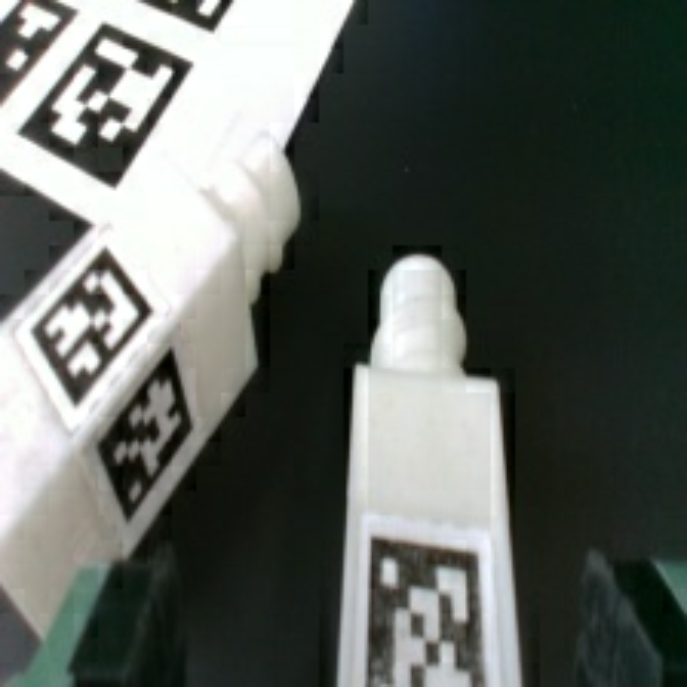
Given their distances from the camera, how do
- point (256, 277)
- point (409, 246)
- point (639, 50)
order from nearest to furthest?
point (256, 277) < point (409, 246) < point (639, 50)

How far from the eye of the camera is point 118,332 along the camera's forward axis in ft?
0.355

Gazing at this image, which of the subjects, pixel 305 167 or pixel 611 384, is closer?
pixel 611 384

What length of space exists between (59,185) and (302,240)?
87 millimetres

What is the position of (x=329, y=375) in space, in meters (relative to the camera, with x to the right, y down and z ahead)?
(-0.005, 0.006, 0.140)

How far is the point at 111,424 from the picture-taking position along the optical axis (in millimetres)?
103

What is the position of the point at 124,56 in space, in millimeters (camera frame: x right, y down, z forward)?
(-92, -65, 200)

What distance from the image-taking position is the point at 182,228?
0.393ft

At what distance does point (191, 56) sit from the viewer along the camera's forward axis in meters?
0.200

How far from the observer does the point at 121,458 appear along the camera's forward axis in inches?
4.26

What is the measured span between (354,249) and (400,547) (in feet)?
0.264

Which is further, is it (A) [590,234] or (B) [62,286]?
(A) [590,234]

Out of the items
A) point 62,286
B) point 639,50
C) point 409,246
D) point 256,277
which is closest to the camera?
point 62,286

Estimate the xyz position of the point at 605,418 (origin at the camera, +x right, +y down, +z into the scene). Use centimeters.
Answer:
(7.1, 1.3, 13.5)

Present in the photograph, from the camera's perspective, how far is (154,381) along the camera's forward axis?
110 millimetres

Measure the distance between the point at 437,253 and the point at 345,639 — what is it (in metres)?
0.092

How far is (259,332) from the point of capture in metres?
0.146

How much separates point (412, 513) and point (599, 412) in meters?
0.073

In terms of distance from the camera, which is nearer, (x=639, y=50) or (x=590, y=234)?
(x=590, y=234)

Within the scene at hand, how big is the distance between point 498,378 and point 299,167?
8.1 cm

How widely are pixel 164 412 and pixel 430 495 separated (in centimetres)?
6.4

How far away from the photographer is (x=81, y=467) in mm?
99

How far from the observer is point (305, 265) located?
0.157m
